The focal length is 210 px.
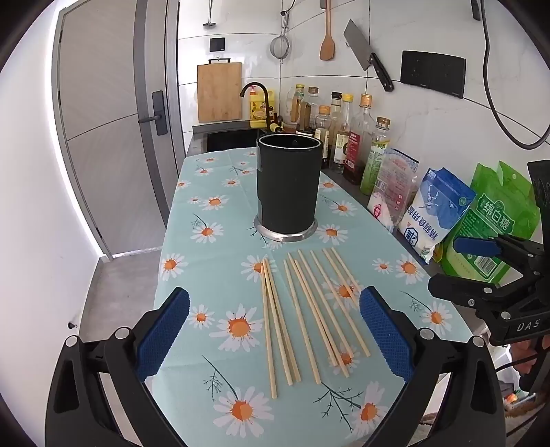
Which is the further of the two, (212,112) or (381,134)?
(212,112)

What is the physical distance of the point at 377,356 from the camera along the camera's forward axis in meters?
0.20

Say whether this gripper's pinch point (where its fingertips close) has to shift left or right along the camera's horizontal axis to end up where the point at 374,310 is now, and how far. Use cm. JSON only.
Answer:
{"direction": "right", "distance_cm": 4.7}

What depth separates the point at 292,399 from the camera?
17.1cm

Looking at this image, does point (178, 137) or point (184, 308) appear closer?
point (184, 308)

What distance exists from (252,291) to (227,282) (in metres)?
0.04

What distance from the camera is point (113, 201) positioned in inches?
46.46

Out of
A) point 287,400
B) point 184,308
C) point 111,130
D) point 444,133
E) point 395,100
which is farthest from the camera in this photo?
point 111,130

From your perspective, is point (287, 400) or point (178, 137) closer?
point (287, 400)

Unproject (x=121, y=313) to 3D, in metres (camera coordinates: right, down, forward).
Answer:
(-1.057, 0.566, 1.078)

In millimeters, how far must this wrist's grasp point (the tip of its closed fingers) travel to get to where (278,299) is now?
157

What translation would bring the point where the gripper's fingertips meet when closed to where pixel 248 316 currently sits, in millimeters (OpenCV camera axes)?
(-36, 76, 125)

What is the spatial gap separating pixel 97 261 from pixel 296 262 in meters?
1.82

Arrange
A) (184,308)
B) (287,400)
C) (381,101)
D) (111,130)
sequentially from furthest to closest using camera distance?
(111,130), (381,101), (287,400), (184,308)

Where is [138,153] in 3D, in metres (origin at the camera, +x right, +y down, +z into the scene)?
(-0.876, -0.485, 1.076)

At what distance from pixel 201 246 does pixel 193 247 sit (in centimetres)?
1.6

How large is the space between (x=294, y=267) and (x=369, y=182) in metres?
0.33

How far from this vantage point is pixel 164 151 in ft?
3.72

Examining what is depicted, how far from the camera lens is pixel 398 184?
1.174 ft

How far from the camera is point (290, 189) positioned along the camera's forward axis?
320 millimetres

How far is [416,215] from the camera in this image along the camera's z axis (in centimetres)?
34.4

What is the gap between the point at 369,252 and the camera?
0.35 metres

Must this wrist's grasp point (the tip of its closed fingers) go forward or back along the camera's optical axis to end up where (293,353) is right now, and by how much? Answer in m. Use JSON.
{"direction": "forward", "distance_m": 0.086}

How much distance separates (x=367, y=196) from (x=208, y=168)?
0.48m

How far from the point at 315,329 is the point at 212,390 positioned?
144 mm

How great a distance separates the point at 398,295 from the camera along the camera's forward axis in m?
0.28

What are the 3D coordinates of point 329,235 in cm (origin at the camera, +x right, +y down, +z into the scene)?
(9.9, 1.0, 38.8)
